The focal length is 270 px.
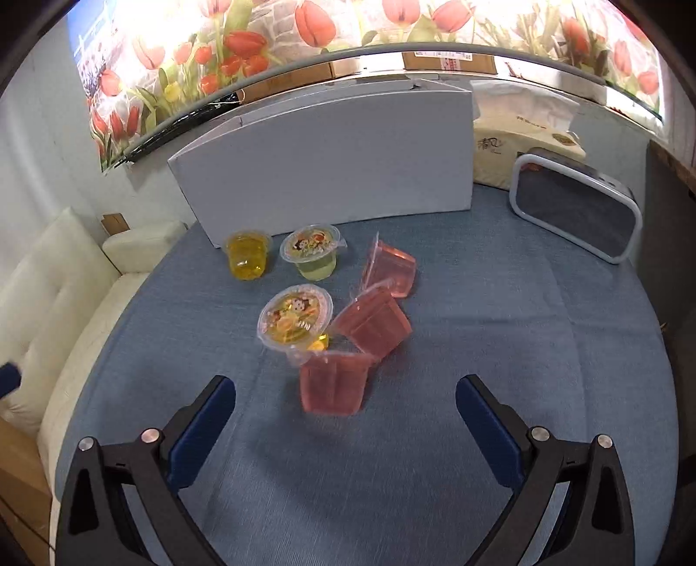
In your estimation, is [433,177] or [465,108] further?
[433,177]

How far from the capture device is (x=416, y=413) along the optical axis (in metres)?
0.131

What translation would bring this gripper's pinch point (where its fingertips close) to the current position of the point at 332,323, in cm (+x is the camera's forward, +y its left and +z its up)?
(1.5, 0.6, 2.4)

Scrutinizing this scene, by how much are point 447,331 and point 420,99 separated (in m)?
0.177

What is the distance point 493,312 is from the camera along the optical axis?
0.159 meters

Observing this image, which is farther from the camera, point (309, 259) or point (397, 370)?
point (309, 259)

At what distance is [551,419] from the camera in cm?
10.4

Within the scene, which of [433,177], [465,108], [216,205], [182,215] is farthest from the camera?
[182,215]

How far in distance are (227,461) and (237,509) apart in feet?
0.103

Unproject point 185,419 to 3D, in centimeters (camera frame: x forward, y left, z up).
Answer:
(7.3, 5.4, -4.0)

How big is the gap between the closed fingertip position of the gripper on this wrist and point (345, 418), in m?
0.029

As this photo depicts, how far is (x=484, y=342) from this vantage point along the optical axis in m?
0.148

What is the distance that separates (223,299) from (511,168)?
0.324 m

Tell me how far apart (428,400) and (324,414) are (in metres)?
0.058

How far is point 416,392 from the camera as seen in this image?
139 millimetres

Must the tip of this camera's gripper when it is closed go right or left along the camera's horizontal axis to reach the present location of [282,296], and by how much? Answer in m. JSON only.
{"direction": "left", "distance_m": 0.039}

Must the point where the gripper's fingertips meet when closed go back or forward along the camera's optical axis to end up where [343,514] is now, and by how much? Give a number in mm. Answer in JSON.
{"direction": "back", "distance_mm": 27}

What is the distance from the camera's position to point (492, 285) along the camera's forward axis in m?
0.174

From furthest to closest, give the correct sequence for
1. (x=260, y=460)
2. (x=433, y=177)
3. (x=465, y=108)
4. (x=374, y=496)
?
(x=433, y=177) > (x=465, y=108) > (x=260, y=460) > (x=374, y=496)

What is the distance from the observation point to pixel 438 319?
0.166 meters

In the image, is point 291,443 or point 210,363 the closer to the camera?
point 291,443

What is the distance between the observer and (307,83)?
411 millimetres

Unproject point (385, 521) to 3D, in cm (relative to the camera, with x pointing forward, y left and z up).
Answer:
(9.6, -2.1, -10.7)

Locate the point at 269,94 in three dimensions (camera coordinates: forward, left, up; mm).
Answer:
(436, 159, 447)

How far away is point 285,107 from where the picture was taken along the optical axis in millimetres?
320

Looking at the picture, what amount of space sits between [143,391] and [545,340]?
30.8 centimetres

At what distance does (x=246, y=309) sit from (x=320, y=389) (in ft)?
0.352
